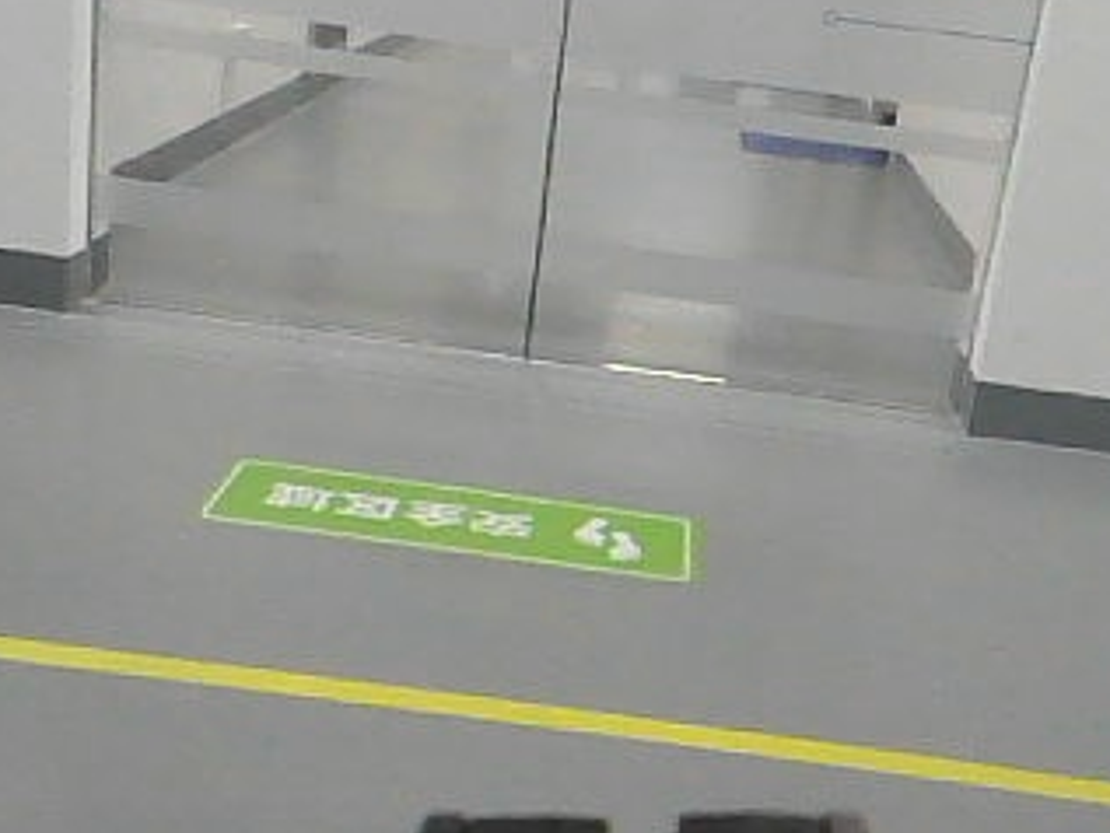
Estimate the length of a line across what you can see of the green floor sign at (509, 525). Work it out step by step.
Actual span ≈ 75.7 cm
Endpoints: (222, 487), (690, 550)
Span in pixels = √((690 - 222)² + (550 - 487)²) = 472 px
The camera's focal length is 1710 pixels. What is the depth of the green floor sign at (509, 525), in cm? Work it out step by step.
Depth = focal length × actual span / span in pixels = 1710 × 75.7 / 472 = 274.3 cm
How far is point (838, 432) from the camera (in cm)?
343.8
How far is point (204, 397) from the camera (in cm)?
316.5
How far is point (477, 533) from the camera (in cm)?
269.1
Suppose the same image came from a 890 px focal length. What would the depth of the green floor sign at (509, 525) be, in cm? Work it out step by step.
Depth = focal length × actual span / span in pixels = 890 × 75.7 / 472 = 142.7 cm
